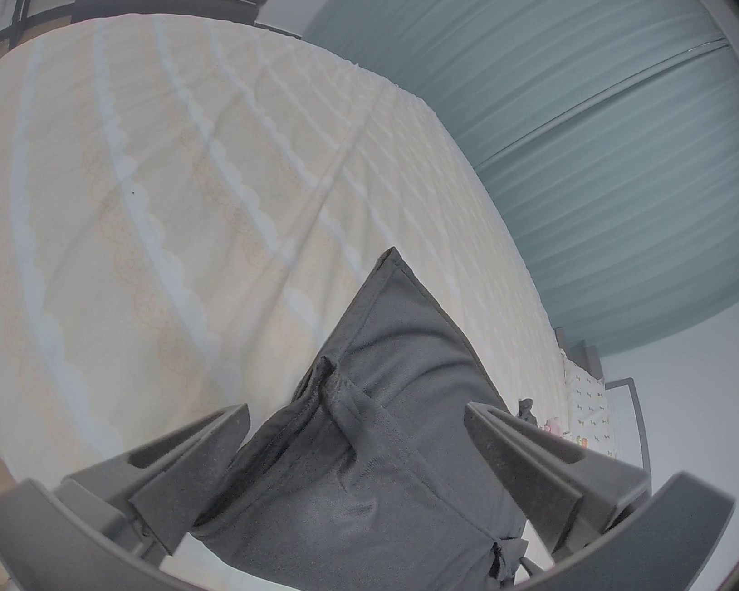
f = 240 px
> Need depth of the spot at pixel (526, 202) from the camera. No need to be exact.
about 121 cm
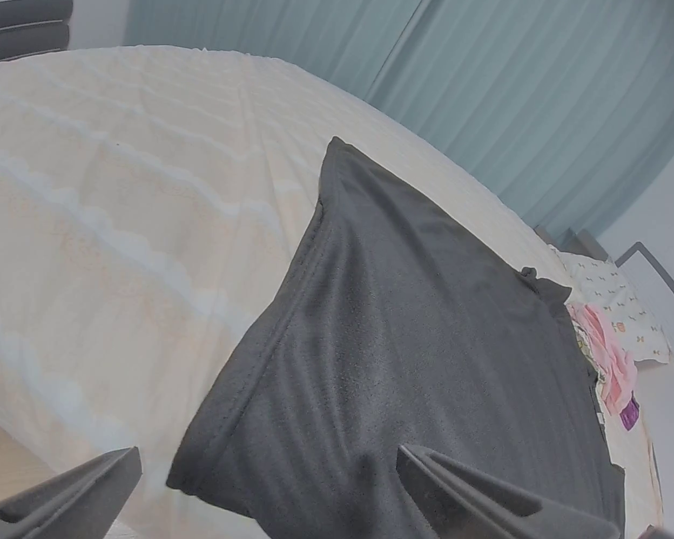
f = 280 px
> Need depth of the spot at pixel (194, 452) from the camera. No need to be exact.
about 8 cm
